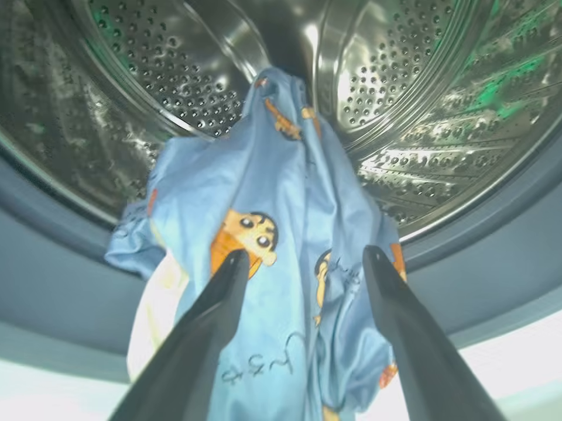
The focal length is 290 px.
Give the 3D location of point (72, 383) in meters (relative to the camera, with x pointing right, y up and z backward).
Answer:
(-0.088, -0.074, -0.128)

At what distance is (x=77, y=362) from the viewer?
0.124m

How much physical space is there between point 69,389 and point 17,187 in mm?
93

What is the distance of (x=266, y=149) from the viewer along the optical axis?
0.170 metres

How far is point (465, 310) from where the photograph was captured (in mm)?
152

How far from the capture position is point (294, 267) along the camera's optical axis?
5.49 inches

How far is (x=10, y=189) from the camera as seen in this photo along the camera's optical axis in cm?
13.4

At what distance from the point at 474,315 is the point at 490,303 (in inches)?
0.43

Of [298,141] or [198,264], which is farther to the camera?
[298,141]

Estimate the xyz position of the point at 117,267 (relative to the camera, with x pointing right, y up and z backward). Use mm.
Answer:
(-90, -31, -168)

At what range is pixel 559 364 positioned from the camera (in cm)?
15.2

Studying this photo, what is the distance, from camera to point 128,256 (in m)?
0.170

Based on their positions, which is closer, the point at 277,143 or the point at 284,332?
the point at 284,332

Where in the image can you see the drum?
[408,88]

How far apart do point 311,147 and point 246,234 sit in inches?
2.78

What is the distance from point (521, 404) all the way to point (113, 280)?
0.878ft

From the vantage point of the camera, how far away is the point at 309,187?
16.3 centimetres
